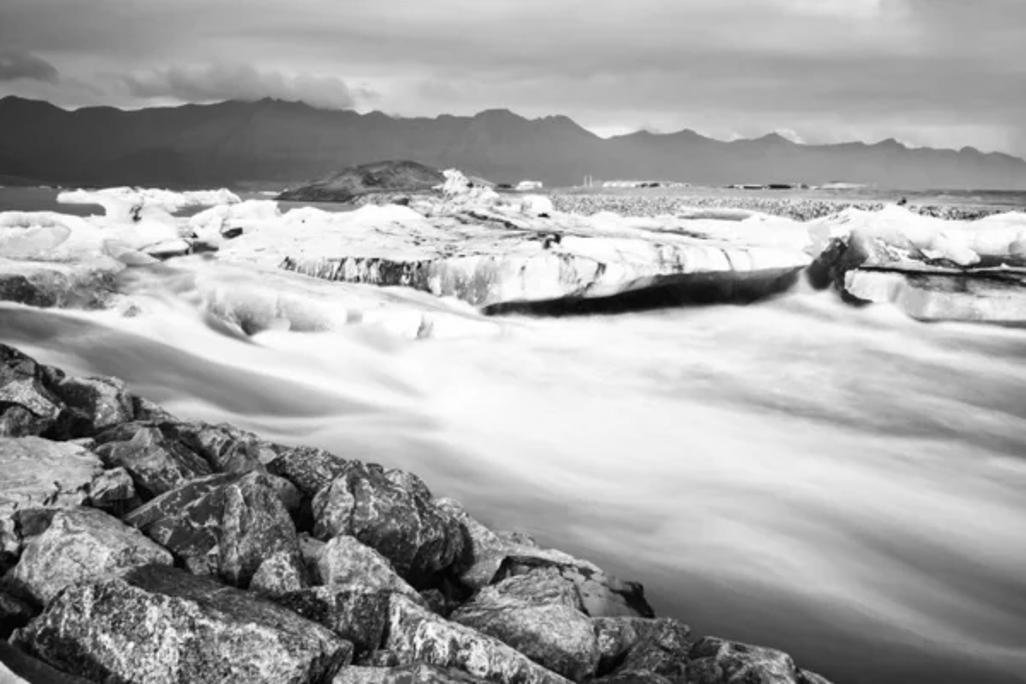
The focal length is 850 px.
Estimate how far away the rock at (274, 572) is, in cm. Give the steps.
Endpoints: (249, 580), (308, 580)
Real span ≈ 28.6 cm
Span in pixels = 308 - 249 = 59 px
Distance = focal length * real span / span in pixels = 850 * 28.6 / 59 = 412.0 cm
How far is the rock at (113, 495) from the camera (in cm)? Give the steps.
Endpoints: (86, 500), (141, 500)
Real span ≈ 31.6 cm
Span in pixels = 141 - 86 = 55 px
Distance = focal length * real span / span in pixels = 850 * 31.6 / 55 = 488.4 cm
